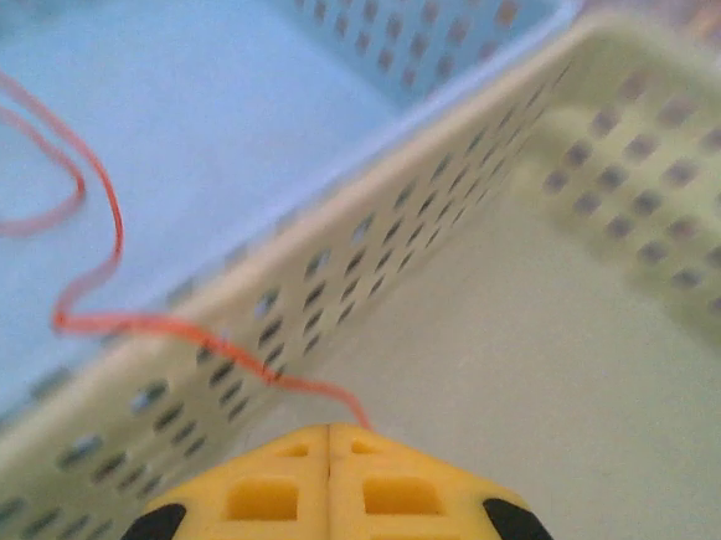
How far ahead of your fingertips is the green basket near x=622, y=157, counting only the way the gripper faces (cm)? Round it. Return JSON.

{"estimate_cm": 10}

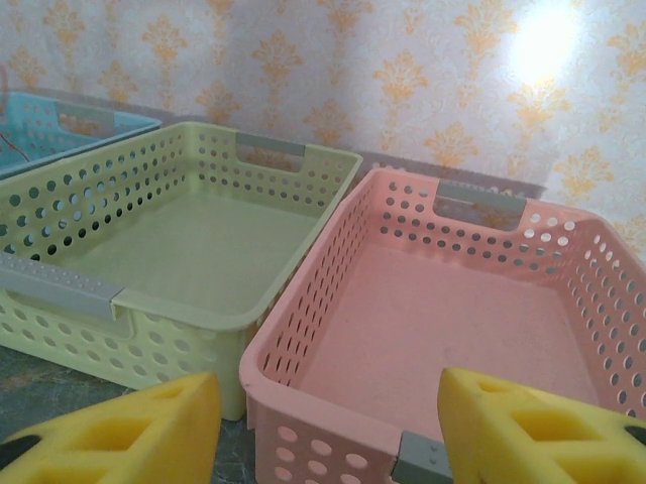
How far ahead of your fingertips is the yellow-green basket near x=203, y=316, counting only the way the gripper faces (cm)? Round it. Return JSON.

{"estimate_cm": 7}

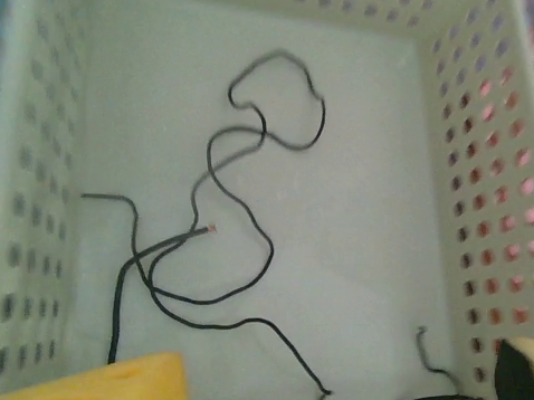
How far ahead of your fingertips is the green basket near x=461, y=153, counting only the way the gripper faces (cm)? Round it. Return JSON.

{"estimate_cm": 17}

